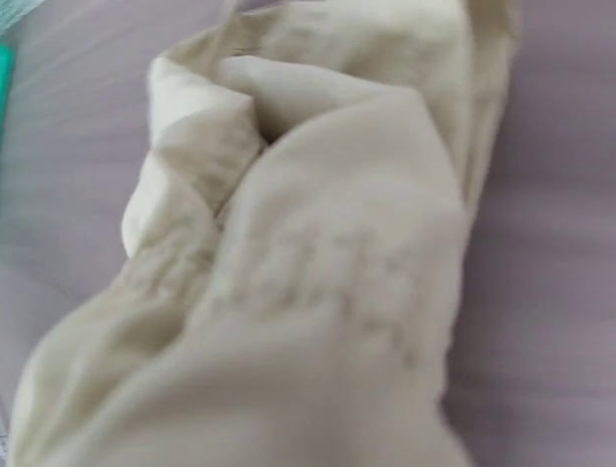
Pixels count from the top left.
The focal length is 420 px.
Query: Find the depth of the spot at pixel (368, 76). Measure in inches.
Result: Estimated at 7.2 in.
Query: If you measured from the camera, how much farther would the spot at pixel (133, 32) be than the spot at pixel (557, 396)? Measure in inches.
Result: 5.1 in, approximately.
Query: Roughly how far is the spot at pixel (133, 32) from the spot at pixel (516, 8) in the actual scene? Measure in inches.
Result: It comes to 10.7 in.
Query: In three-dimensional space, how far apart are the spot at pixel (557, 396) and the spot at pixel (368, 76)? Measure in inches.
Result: 6.8 in
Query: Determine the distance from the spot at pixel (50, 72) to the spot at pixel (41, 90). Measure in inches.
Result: Looks like 0.9 in.
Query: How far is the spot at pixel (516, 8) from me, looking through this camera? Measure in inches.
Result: 6.3 in or so.
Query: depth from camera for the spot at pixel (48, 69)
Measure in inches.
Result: 13.9 in, roughly.
